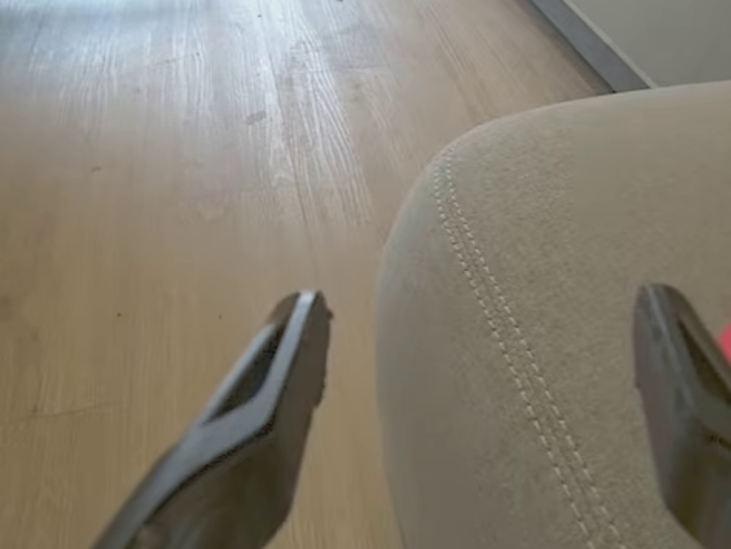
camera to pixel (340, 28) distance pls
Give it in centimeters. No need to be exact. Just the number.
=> 124
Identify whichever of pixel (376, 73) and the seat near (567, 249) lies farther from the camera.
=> pixel (376, 73)
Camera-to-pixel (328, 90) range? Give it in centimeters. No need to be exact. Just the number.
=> 109
